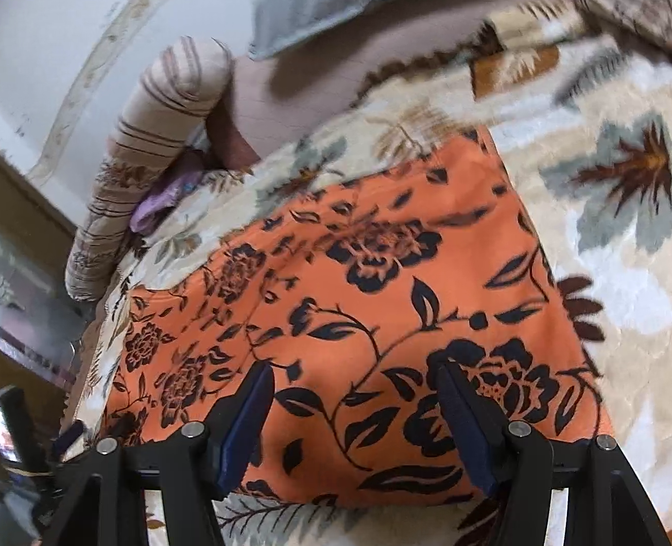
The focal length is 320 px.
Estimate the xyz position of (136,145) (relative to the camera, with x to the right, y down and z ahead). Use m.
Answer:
(-0.345, -0.219, 0.433)

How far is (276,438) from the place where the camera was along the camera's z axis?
0.528 feet

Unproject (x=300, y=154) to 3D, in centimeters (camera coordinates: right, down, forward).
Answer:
(-5.6, -18.1, 46.2)

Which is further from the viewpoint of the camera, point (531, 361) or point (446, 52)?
point (446, 52)

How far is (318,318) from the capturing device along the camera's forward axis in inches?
7.77

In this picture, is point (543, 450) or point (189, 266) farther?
point (189, 266)

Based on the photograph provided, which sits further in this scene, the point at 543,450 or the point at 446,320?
the point at 446,320

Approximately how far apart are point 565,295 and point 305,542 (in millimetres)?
220

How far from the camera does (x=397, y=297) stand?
0.187 metres

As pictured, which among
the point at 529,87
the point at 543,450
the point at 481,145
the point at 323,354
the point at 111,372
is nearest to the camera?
the point at 543,450

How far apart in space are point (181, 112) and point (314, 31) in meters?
0.244

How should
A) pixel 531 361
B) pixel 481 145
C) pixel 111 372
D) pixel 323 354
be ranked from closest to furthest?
pixel 531 361
pixel 323 354
pixel 481 145
pixel 111 372

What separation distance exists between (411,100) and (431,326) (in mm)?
351

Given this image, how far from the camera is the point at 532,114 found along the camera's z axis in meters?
0.245

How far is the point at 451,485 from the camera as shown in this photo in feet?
0.360

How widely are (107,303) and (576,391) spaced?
34.06 inches

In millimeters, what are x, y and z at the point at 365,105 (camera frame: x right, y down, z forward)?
(42, -259, 439)

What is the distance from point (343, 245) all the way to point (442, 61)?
1.136 feet

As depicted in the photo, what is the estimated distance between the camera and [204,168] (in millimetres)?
603

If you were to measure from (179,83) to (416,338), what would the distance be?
479 mm

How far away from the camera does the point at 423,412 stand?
0.455 feet

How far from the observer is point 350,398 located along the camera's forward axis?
0.531ft

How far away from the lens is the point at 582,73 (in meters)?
0.235
